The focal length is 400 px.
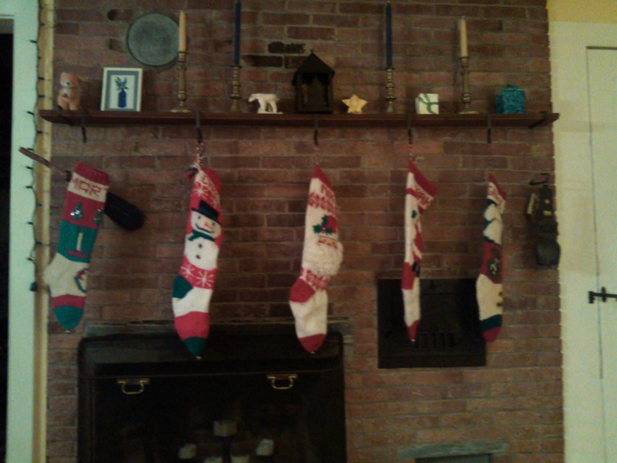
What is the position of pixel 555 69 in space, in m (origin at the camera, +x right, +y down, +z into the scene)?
(1.13, -0.74, 1.84)

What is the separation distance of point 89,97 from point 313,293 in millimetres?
1232

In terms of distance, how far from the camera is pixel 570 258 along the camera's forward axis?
1.81 meters

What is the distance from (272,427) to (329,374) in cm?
32

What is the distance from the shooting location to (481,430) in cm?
172

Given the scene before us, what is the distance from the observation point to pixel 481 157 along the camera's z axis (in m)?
1.77

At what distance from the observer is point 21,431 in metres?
1.60

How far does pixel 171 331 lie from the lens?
164cm

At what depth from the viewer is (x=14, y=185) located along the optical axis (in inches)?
65.4

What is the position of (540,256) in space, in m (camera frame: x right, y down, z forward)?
(0.97, 0.10, 1.69)

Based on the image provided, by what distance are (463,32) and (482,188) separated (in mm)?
657

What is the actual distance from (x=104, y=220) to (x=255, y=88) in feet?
2.74

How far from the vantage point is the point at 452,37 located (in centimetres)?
180

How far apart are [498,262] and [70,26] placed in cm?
201

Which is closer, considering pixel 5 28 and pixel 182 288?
pixel 182 288

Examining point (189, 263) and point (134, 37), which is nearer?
point (189, 263)

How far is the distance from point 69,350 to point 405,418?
140 cm

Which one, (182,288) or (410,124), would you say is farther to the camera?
(410,124)

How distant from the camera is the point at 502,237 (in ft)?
5.80

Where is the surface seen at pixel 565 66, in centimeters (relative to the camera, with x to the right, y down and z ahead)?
(117, -75, 184)

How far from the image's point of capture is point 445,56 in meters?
1.80
